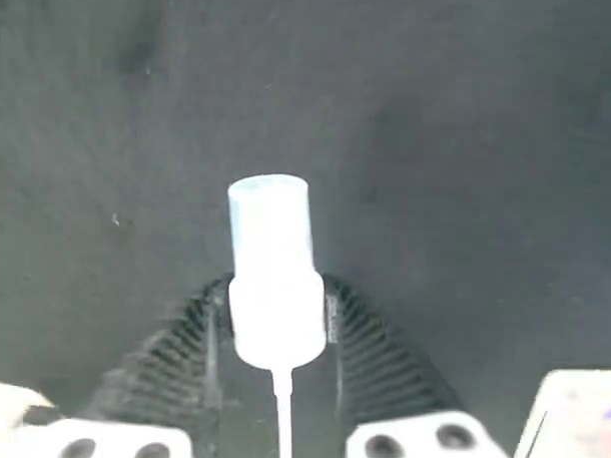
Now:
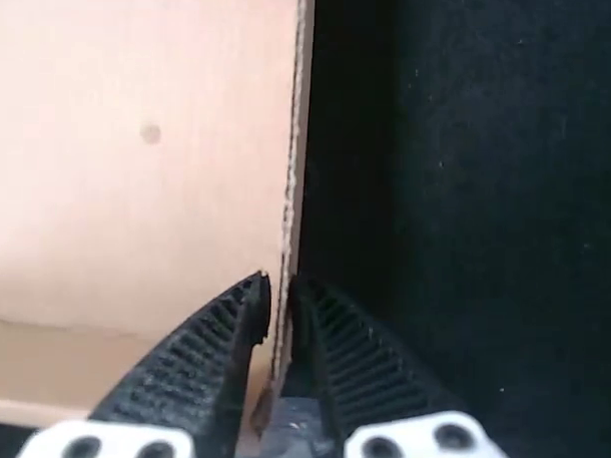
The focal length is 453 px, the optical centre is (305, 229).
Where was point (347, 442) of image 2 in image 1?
on the gripper
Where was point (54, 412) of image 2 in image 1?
out of view
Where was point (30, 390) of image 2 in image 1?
out of view
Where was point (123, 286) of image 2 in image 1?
out of view
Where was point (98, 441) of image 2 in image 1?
on the gripper
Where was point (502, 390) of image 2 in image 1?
out of view
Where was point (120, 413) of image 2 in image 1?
on the gripper
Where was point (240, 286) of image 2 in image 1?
moved
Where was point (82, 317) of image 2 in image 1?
out of view
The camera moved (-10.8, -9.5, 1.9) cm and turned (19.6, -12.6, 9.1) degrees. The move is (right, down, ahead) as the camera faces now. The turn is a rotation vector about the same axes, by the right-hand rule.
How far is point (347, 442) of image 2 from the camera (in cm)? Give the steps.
In image 1: it moves with the camera, so can't triangulate
Estimated depth: about 7.9 cm
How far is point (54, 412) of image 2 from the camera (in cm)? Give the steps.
In image 1: out of view, so can't triangulate
Estimated depth: about 11.6 cm
